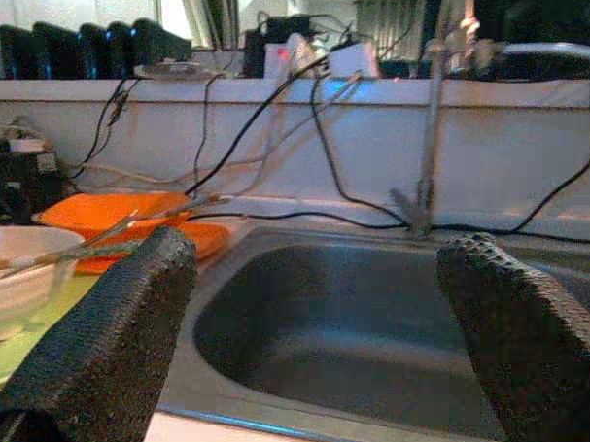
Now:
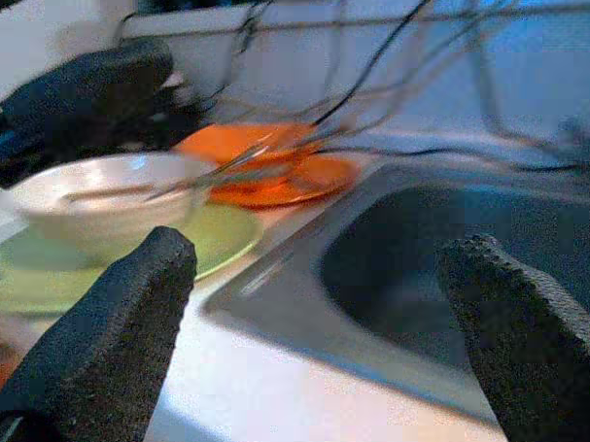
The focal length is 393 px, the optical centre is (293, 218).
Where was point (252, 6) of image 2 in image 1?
[123, 81]
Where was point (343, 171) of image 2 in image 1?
[218, 235]
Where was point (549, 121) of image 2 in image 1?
[381, 190]
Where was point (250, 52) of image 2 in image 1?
[121, 123]
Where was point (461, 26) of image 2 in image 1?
[310, 112]
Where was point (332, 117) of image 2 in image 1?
[205, 185]
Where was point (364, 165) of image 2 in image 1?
[236, 229]
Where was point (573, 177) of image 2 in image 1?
[403, 233]
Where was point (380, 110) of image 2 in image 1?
[248, 179]
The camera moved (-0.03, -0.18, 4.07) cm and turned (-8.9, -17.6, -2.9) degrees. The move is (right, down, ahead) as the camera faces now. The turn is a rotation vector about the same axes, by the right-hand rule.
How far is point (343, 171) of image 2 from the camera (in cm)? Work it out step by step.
Match in image 1: (218, 235)
Lens distortion: small
Without the rotation = (218, 235) rotated by (8.9, 17.6, 2.9) degrees = (341, 173)
Shift in x = 341 − 343 = -2 px, too small to triangulate
Estimated depth ≈ 49.9 cm
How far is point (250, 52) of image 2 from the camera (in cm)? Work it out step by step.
Match in image 1: (121, 123)
Lens distortion: small
Without the rotation = (121, 123) rotated by (8.9, 17.6, 2.9) degrees = (253, 60)
Shift in y = 60 − 52 = 8 px, too small to triangulate
Estimated depth ≈ 68.7 cm
